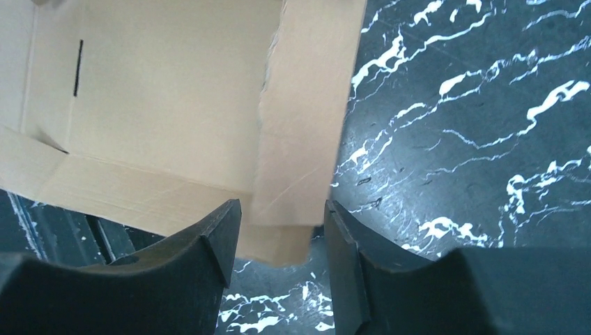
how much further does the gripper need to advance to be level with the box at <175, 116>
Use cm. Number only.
15.7
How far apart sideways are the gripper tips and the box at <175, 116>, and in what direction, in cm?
11.2 to the left
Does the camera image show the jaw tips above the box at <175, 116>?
no
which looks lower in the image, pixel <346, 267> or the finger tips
pixel <346, 267>
